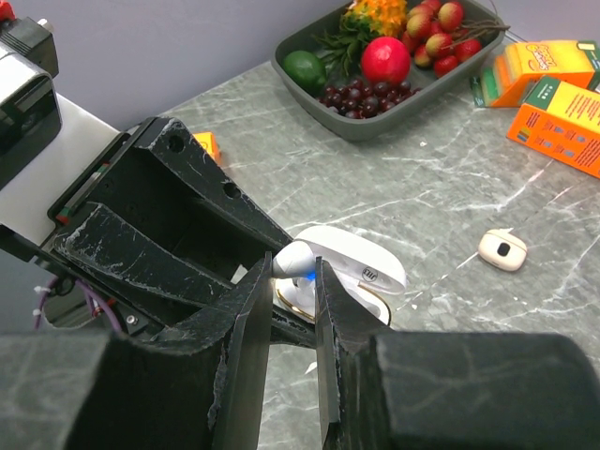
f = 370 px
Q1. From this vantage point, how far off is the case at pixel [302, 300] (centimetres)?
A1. 16.9

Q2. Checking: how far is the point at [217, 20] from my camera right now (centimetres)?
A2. 62.3

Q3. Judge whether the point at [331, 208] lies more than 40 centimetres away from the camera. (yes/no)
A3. Yes.

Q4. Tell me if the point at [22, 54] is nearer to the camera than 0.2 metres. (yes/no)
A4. Yes.

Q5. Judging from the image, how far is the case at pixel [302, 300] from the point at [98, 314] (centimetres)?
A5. 41.2

